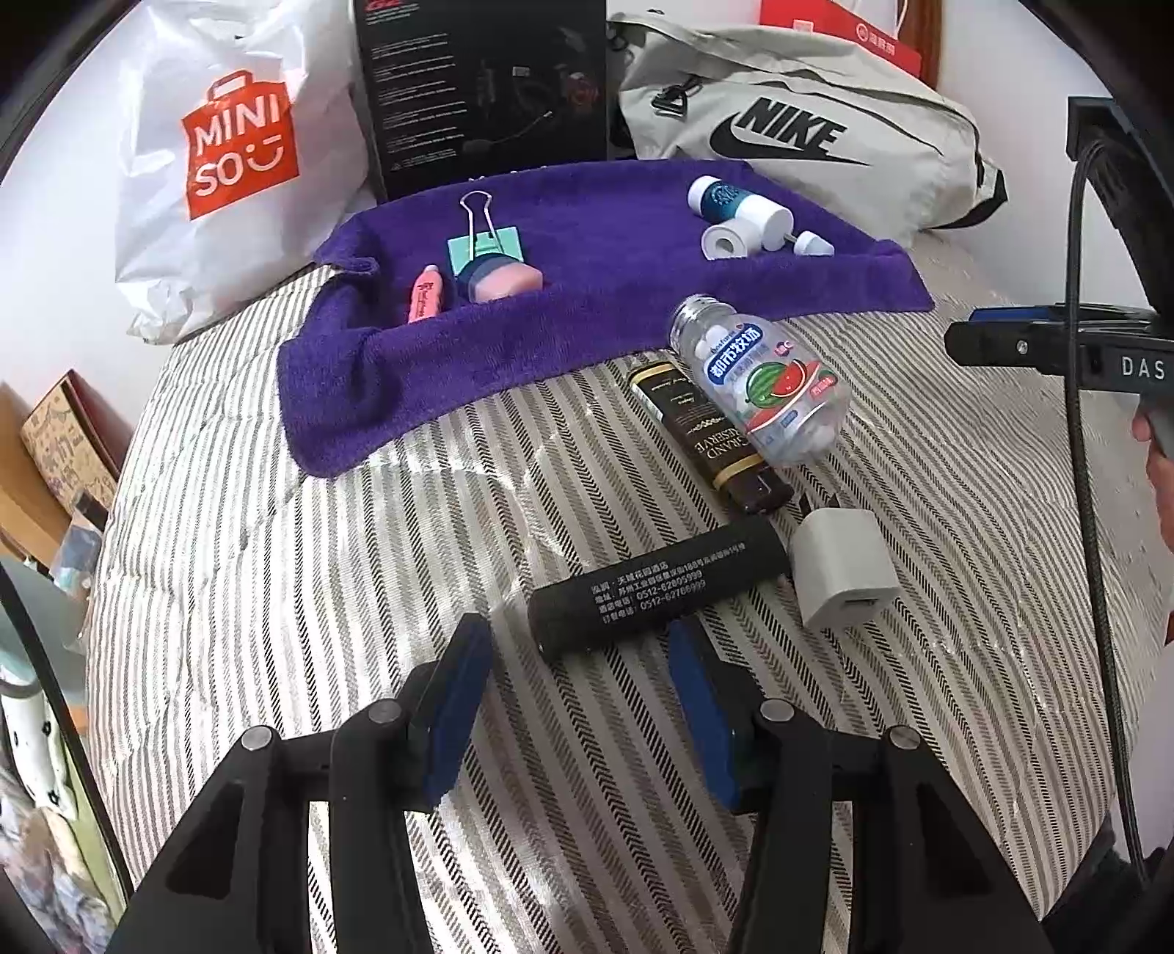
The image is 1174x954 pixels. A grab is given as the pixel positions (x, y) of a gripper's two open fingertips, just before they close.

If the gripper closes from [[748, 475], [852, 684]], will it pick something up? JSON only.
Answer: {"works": true}

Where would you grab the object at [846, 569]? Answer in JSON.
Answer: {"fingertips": [[701, 514], [736, 626]]}

